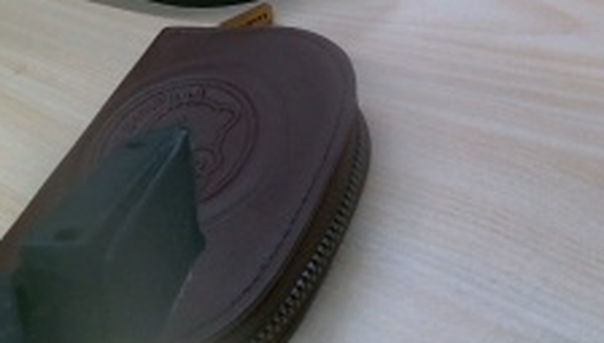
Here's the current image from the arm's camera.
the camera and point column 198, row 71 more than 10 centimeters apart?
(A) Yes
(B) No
A

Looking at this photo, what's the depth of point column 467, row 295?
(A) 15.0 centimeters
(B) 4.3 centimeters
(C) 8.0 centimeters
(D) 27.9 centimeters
A

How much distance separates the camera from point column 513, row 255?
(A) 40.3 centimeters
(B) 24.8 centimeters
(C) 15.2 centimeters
C

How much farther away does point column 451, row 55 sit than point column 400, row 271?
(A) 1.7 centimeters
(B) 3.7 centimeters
B

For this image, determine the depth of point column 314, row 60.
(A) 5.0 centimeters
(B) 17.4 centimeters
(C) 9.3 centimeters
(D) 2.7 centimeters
B

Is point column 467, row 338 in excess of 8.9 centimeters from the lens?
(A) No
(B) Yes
B

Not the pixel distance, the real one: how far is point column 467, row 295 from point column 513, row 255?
1.6 centimeters

